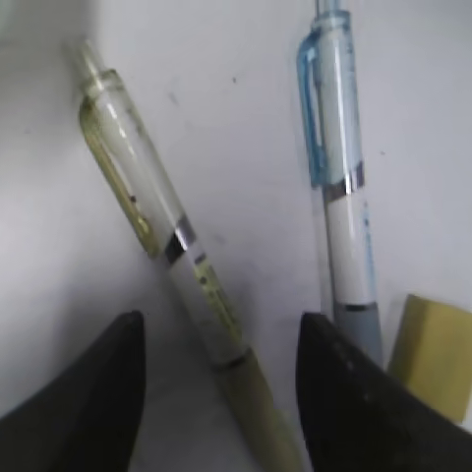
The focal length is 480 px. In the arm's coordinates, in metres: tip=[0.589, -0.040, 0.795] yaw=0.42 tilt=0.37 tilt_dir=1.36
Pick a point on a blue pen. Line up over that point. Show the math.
Blue pen: at (340, 210)
Spot straight below the gripper: (205, 336)
Gap right in the picture ≈ 0.044 m
Gap up in the picture ≈ 0.036 m
Picture right, in the arm's axes = (cos(yaw), sin(yaw)) = (cos(0.42), sin(0.42)) = (0.913, 0.408)
Picture up, in the arm's axes = (-sin(yaw), cos(yaw)) = (-0.408, 0.913)
Move = gap right · picture right + gap up · picture up = 0.044 · (0.913, 0.408) + 0.036 · (-0.408, 0.913) = (0.025, 0.051) m
Goal = tip + move = (0.589, -0.040) + (0.025, 0.051) = (0.614, 0.011) m
Length of the move = √(0.025² + 0.051²) = 0.057 m
Lined up already (within 0.02 m)? 0.057 ≥ 0.02, so no
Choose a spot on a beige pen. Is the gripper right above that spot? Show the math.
Beige pen: at (182, 266)
Spot straight below the gripper: (205, 336)
Gap right in the picture ≈ -0.006 m
Gap up in the picture ≈ 0.020 m
Picture right, in the arm's axes = (cos(yaw), sin(yaw)) = (cos(0.42), sin(0.42)) = (0.913, 0.408)
Picture up, in the arm's axes = (-sin(yaw), cos(yaw)) = (-0.408, 0.913)
Move = gap right · picture right + gap up · picture up = -0.006 · (0.913, 0.408) + 0.020 · (-0.408, 0.913) = (-0.014, 0.016) m
Goal = tip + move = (0.589, -0.040) + (-0.014, 0.016) = (0.575, -0.024) m
Length of the move = √((-0.014)² + 0.016²) = 0.021 m
Lined up (within 0.02 m)? 0.021 ≥ 0.02, so no
